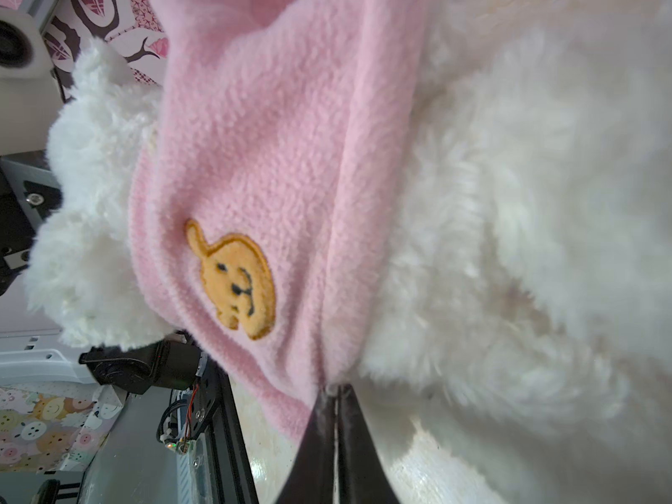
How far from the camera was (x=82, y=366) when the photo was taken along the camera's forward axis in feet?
1.163

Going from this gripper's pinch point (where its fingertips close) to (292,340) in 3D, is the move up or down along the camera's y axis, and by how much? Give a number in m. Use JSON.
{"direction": "up", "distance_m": 0.019}

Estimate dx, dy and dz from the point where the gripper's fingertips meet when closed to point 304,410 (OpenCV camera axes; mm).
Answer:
(-10, 8, 9)

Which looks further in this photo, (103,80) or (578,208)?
(103,80)

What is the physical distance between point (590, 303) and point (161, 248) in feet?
0.392

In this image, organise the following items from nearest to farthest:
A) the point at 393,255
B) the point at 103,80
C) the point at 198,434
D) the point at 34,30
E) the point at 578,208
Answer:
the point at 578,208
the point at 393,255
the point at 103,80
the point at 34,30
the point at 198,434

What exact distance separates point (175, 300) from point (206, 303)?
0.051 ft

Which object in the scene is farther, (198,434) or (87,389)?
(87,389)

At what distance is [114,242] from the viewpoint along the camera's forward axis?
111mm

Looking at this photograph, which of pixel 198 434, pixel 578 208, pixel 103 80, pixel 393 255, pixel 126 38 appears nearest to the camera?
pixel 578 208

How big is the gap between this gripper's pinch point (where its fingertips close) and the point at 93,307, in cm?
9.8

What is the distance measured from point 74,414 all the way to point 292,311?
0.877 m

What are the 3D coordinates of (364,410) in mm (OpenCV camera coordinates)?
(9, 48, 94)

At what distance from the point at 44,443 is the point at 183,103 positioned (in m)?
0.949

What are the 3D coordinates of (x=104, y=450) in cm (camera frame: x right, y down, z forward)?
(-53.8, 43.0, 67.1)

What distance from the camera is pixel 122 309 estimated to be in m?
0.116

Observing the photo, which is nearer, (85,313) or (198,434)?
(85,313)

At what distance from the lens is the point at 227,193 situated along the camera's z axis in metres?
0.085

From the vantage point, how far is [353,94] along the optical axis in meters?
0.063

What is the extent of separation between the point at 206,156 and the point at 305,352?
62 millimetres

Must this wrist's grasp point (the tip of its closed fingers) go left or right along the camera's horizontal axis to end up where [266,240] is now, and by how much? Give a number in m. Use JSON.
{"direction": "left", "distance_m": 0.018}

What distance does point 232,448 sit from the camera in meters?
0.337

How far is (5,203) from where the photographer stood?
16.4 centimetres

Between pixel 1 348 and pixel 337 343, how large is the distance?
1.613ft

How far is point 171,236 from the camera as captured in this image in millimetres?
98

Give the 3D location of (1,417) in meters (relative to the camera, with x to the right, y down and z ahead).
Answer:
(-0.689, 0.320, 0.590)

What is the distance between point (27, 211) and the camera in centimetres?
16.6
